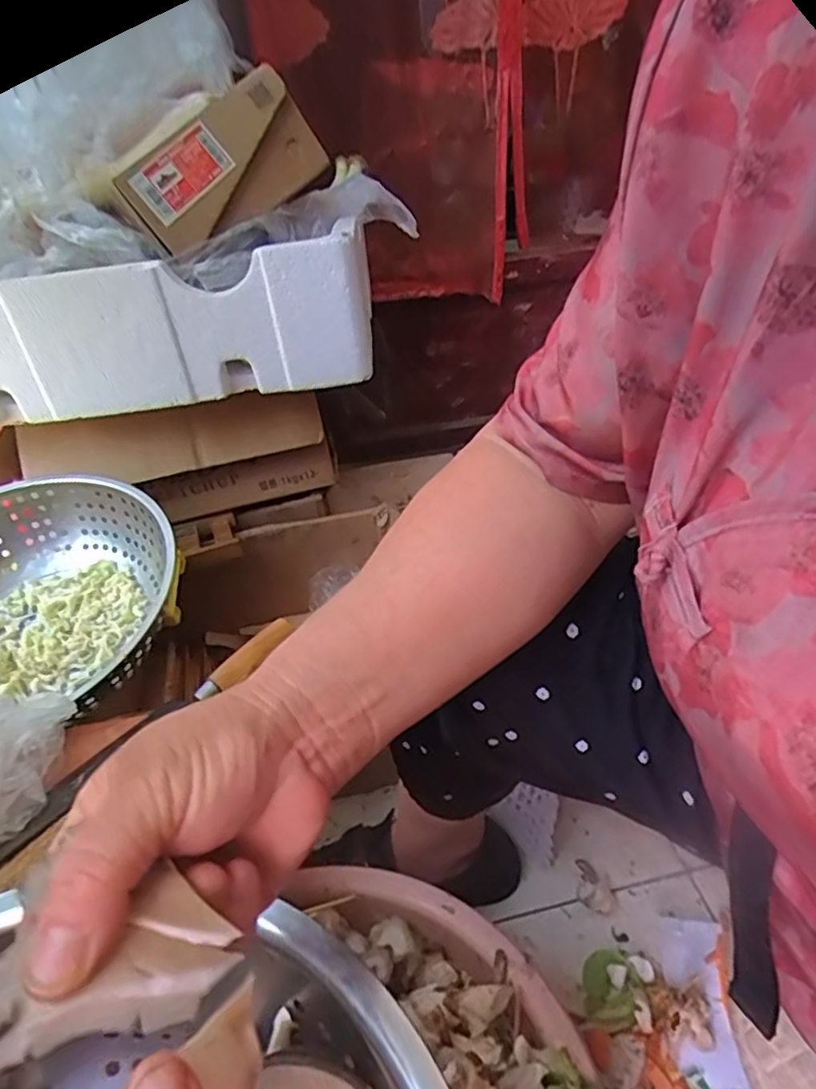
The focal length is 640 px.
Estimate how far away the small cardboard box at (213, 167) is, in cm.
69.1
